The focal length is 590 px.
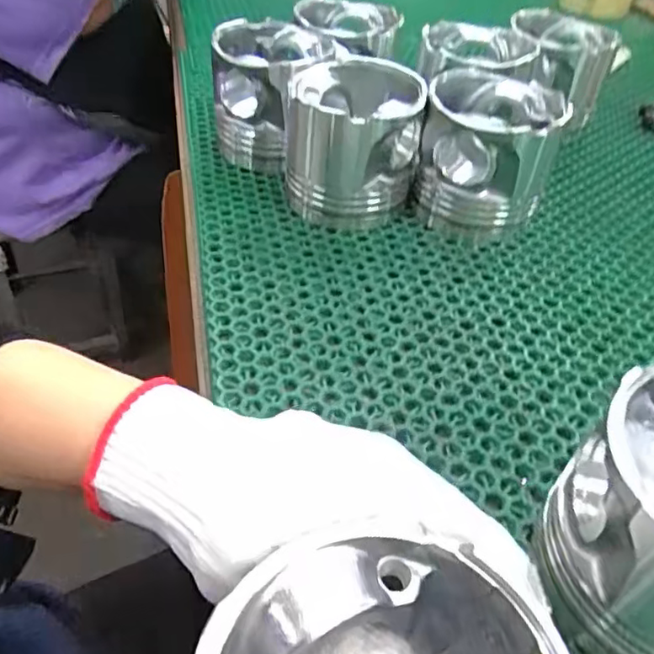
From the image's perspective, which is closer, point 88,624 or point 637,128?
point 88,624

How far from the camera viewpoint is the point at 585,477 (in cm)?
23.2

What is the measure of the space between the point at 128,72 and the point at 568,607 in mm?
1159

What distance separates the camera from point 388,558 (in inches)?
7.08

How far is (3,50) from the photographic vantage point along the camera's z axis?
2.131 feet

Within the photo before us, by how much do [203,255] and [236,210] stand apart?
6.3cm

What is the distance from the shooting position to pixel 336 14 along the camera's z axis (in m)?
0.525

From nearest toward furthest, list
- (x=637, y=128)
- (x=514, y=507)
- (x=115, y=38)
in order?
1. (x=514, y=507)
2. (x=637, y=128)
3. (x=115, y=38)

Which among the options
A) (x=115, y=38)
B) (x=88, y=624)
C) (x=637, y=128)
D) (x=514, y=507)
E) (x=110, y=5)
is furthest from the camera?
(x=115, y=38)

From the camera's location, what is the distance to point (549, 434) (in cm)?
30.7

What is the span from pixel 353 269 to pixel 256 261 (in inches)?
2.58

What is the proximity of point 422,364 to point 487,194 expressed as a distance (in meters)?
0.138

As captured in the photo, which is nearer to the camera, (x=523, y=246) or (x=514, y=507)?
(x=514, y=507)

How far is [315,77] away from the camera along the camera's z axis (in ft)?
1.375

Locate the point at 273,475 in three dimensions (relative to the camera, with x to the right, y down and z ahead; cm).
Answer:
(-1.8, 5.0, 19.9)

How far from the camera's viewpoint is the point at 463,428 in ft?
1.012

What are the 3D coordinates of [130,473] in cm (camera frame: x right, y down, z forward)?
(-6.7, 5.0, 19.9)

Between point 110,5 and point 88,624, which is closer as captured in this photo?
point 88,624

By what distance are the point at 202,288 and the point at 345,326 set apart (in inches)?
3.67

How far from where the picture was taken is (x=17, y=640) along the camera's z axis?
1.175 feet

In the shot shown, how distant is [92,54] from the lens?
1052mm

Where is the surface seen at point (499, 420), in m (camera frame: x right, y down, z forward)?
(0.091, 0.049, 0.313)

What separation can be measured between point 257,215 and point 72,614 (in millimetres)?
298
